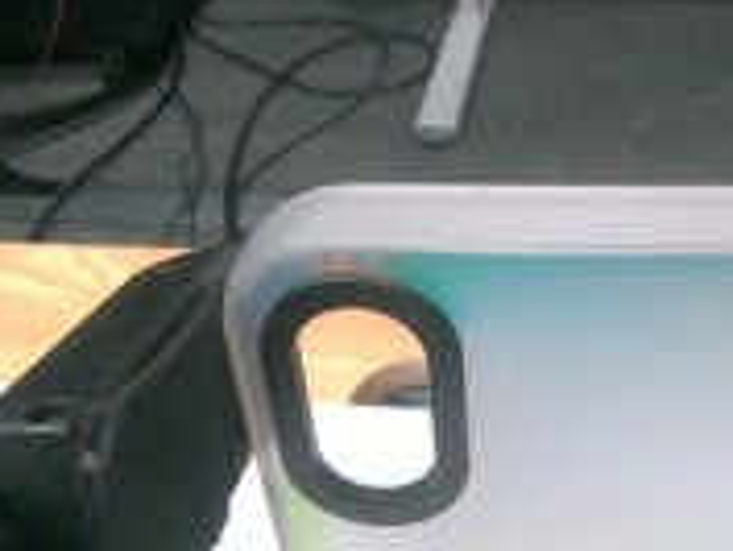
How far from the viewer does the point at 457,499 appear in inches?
3.27

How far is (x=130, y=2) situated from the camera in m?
1.59

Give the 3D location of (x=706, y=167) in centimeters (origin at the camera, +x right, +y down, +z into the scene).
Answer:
(53.1, -16.8, 134.4)

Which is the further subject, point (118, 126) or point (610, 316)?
point (118, 126)

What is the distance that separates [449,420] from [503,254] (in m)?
0.02

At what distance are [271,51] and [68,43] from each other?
0.35m

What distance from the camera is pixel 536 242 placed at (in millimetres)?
69

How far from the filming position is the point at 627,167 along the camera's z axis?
1371 millimetres

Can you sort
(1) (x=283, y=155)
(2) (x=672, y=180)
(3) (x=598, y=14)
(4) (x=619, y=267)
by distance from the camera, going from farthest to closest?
(3) (x=598, y=14) > (1) (x=283, y=155) > (2) (x=672, y=180) > (4) (x=619, y=267)

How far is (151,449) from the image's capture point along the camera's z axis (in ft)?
0.25

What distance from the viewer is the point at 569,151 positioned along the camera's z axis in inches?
55.72

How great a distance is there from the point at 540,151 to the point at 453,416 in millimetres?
1392

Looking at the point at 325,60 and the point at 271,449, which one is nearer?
the point at 271,449

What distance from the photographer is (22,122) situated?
160.0cm

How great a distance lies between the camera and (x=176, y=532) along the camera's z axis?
0.08 metres

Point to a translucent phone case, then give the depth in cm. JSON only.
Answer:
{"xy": [623, 482], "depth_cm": 7.9}

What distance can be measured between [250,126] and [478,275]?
1.54 m

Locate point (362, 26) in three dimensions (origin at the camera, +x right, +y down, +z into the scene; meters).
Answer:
(-0.002, -0.480, 1.745)
